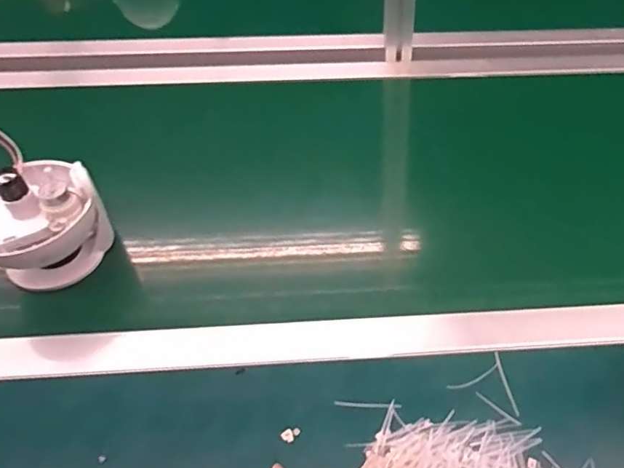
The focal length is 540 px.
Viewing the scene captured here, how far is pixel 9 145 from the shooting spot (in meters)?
0.596

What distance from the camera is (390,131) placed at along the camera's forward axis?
0.930 m

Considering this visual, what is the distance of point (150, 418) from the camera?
1.559 feet

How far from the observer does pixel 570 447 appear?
42.2 centimetres

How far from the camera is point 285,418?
46.6 centimetres

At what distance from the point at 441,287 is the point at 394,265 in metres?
0.163

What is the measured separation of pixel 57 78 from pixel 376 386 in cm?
68.6

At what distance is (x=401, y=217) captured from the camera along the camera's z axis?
1059 mm

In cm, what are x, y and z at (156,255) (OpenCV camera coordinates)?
(-22.0, 3.0, 83.1)

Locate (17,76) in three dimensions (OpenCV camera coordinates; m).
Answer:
(-0.429, -0.235, 0.869)

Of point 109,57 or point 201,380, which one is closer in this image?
point 201,380

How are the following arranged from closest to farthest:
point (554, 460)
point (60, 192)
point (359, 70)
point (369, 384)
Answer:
point (554, 460)
point (369, 384)
point (60, 192)
point (359, 70)

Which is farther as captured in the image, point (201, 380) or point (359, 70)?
point (359, 70)

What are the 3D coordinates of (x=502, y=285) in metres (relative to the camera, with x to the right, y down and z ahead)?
(0.457, 0.123, 1.256)

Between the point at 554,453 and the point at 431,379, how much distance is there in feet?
0.375

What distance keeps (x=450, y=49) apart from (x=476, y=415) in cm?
57.3

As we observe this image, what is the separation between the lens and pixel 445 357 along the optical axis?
48.7cm

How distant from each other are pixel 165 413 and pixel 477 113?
81.1 centimetres

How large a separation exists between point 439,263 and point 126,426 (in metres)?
0.850

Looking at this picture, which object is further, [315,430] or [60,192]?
[60,192]

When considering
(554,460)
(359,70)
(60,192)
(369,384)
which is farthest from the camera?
(359,70)

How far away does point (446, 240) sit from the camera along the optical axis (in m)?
1.195

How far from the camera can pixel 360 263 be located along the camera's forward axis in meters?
1.066
